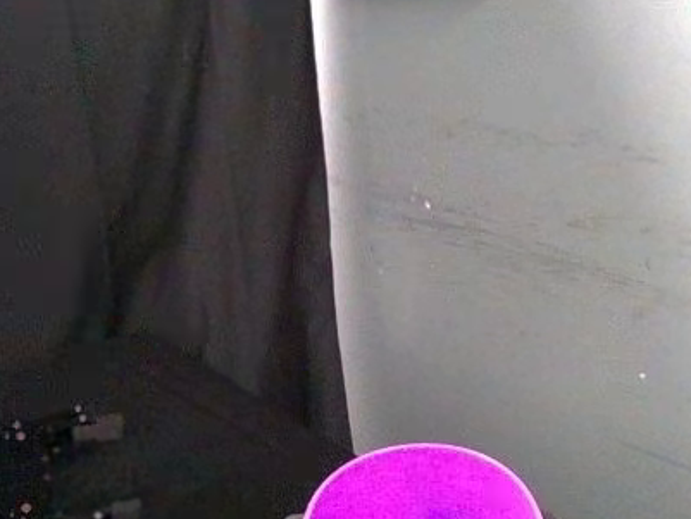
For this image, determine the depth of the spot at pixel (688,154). 649 mm
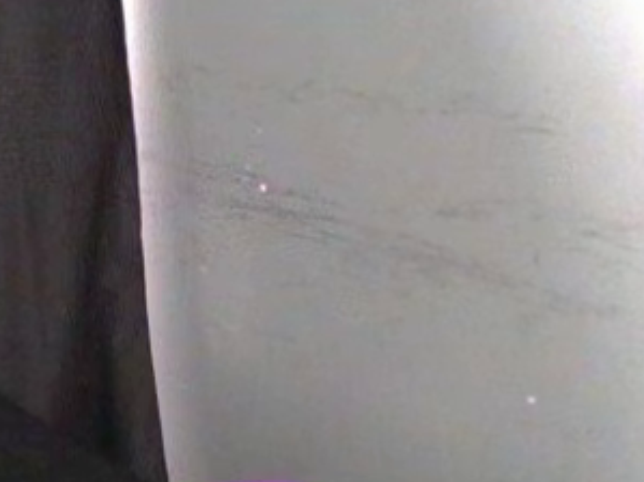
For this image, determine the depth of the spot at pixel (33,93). 914 mm
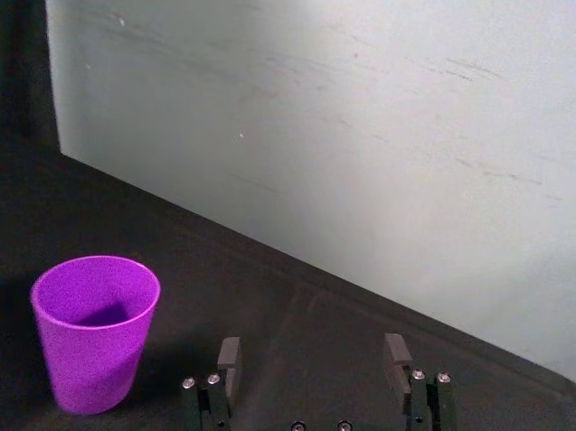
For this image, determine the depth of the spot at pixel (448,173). 637 mm
